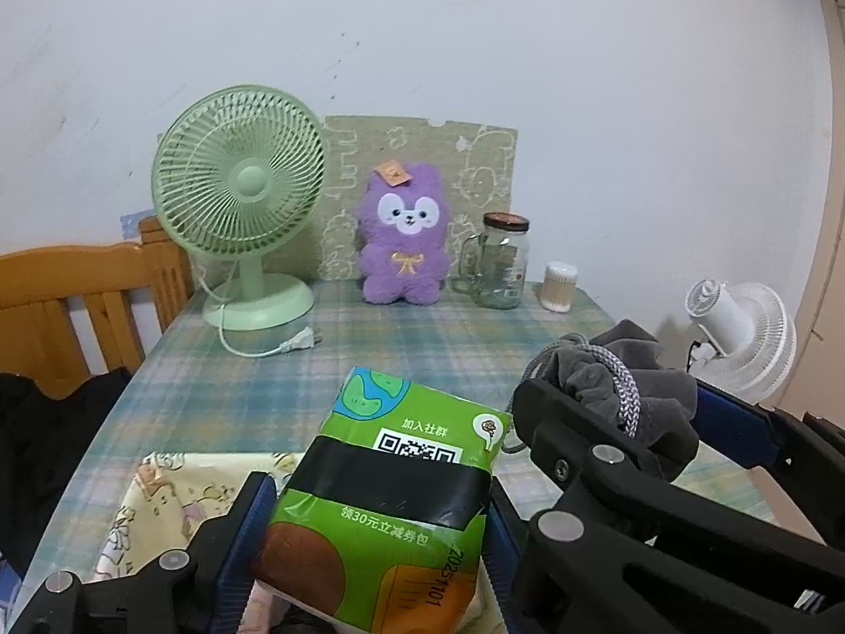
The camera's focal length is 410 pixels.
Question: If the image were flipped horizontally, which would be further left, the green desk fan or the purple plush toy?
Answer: the purple plush toy

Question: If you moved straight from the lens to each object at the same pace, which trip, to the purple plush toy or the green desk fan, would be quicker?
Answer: the green desk fan

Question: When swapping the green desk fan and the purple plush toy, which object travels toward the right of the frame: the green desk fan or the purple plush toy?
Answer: the green desk fan

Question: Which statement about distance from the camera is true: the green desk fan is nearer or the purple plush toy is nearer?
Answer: the green desk fan is nearer

